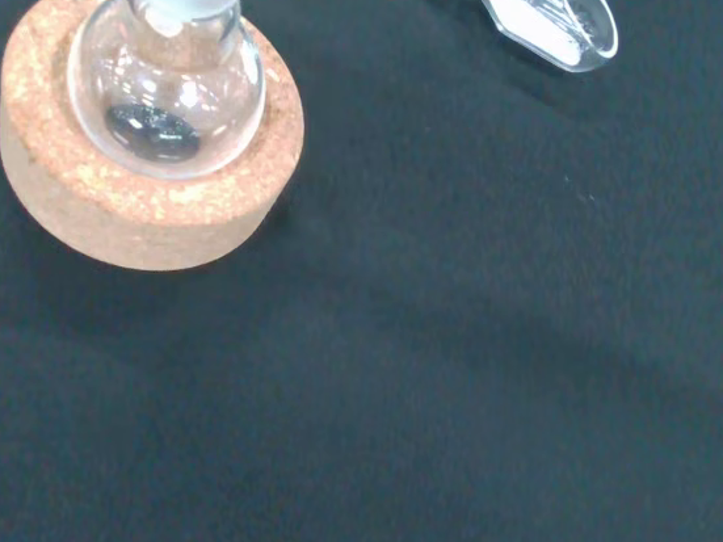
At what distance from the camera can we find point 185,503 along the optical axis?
8.16 inches

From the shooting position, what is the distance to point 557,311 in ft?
0.928

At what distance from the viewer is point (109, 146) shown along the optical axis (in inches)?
7.94

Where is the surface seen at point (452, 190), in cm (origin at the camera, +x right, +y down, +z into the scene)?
(3.2, -2.9, 28.5)

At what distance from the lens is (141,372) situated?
0.216 meters

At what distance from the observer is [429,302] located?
262mm

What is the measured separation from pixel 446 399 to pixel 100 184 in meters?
0.121

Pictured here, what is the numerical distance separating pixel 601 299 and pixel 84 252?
18.0 cm

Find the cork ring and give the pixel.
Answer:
(135,215)

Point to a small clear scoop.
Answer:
(542, 12)

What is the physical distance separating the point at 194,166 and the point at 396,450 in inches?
3.95

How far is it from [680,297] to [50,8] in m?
0.241

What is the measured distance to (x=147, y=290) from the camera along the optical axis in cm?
22.5

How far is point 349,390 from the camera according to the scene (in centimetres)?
23.8

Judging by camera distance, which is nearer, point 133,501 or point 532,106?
point 133,501

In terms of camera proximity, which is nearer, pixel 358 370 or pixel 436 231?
pixel 358 370

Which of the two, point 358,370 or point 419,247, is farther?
point 419,247

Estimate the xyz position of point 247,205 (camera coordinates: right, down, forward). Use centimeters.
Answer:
(-3.0, -1.7, 21.3)

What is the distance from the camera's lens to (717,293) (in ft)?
1.055
